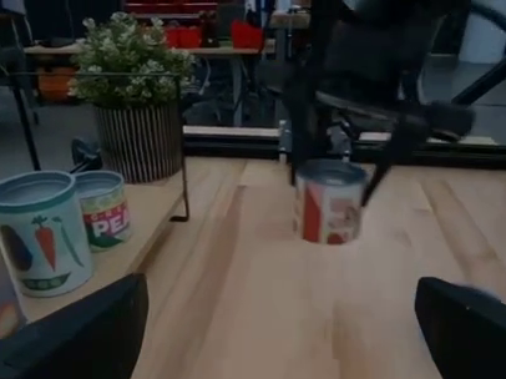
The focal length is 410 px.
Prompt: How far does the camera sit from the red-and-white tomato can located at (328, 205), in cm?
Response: About 36.1 cm

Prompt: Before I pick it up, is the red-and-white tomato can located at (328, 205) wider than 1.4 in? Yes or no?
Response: Yes

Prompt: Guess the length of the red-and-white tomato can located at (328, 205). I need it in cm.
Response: About 8.0 cm

